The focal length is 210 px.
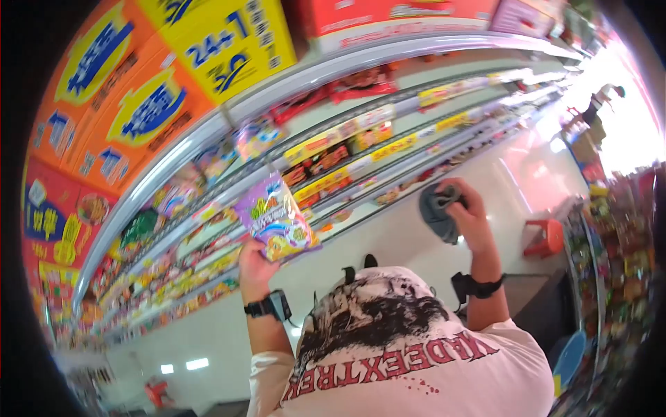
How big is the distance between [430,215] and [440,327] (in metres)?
0.21

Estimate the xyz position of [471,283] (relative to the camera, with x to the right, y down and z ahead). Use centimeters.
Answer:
(25.5, 13.8, 36.5)

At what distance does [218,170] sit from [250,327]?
371mm

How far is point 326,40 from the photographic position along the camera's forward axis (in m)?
0.24

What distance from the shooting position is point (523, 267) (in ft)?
6.38

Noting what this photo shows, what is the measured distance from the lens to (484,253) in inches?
12.34

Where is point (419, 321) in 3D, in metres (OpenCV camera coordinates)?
(0.113, 0.161, 0.285)

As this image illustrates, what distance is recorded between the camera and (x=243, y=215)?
1.262 feet

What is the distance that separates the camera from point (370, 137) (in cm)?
65.0

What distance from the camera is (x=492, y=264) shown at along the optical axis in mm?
314

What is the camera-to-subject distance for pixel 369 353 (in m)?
0.24

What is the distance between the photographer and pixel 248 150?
42.6 cm

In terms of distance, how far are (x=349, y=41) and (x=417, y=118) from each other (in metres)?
0.53

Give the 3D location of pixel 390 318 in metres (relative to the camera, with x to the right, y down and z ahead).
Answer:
(0.073, 0.170, 0.318)

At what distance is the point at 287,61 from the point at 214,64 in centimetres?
11.3

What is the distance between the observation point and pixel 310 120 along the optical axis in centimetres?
45.5

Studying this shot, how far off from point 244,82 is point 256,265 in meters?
0.35
